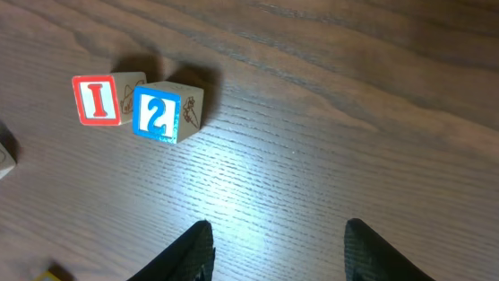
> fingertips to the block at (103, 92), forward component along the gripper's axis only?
Still 3.6 in.
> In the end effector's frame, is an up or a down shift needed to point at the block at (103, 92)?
It's up.
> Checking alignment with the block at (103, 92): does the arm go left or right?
Going by the photo, left.
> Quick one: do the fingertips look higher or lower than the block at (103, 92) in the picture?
In the picture, the fingertips appear lower than the block at (103, 92).
